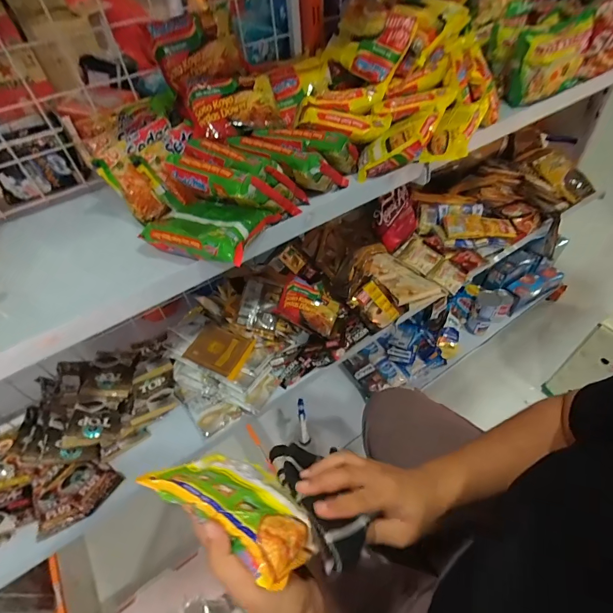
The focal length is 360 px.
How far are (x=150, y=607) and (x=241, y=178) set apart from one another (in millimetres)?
788

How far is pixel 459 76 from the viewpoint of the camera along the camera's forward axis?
536 millimetres

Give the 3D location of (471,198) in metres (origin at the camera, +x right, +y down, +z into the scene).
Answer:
(0.429, -0.280, 0.930)

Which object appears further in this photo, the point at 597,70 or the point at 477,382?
the point at 477,382

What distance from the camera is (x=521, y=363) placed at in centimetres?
136.7

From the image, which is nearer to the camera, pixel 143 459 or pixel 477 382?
pixel 143 459

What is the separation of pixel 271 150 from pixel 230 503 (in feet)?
1.27

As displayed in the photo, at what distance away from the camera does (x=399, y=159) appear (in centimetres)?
48.2

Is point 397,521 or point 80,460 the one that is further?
point 80,460

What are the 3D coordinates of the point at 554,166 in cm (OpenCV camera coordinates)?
(76.4, -43.1, 110.5)

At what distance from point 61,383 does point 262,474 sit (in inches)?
22.36

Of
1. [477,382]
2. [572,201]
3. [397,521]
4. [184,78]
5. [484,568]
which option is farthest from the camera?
[477,382]

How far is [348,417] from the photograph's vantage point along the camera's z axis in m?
1.08

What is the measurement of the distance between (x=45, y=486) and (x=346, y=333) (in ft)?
2.06

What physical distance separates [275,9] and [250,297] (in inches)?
20.26

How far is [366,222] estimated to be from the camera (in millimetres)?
923

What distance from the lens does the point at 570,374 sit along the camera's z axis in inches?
42.95

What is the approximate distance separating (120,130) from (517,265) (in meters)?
1.26

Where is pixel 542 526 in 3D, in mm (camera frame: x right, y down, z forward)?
(262, 244, 398)

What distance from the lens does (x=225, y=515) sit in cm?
27.9

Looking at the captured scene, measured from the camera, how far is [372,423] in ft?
2.18

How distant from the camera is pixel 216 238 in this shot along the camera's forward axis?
38.0 cm

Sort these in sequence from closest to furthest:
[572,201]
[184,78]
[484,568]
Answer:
[484,568], [184,78], [572,201]
